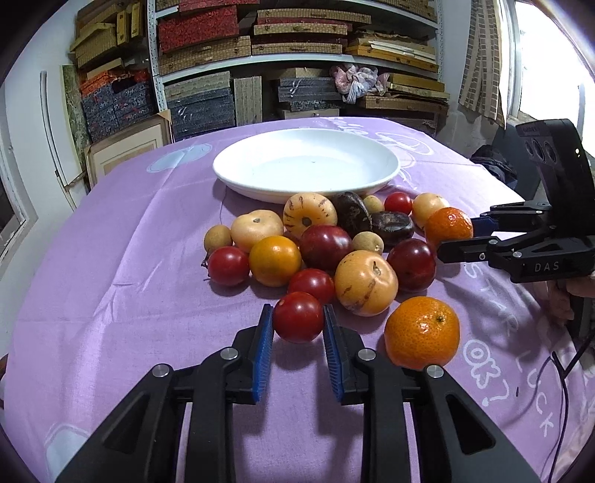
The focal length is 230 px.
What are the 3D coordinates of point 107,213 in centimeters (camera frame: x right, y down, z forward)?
(-33.2, -6.9, 28.9)

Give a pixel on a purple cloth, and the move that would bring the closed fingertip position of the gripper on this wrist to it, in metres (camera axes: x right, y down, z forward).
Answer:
(112,297), offset (-0.182, 0.009, 0.034)

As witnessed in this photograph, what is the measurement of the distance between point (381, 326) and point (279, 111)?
1465 millimetres

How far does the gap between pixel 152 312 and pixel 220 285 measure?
6.8cm

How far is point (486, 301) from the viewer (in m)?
0.15

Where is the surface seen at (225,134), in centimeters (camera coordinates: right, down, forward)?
(-20.6, -33.0, 55.4)

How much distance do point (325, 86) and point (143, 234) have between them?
1.39 meters

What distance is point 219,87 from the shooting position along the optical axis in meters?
1.01

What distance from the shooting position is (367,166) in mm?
316

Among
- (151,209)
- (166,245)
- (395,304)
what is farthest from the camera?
(151,209)

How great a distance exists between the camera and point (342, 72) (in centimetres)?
108.2

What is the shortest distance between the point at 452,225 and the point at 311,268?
4.82 inches

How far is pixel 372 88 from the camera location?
1.08 meters

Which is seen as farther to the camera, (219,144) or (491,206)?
(219,144)

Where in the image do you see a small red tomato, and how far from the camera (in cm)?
(298, 316), 11.2 cm

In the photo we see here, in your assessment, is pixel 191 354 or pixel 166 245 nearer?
pixel 191 354

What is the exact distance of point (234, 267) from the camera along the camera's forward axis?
0.16m

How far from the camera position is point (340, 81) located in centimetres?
108.1

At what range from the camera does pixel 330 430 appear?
0.323 ft
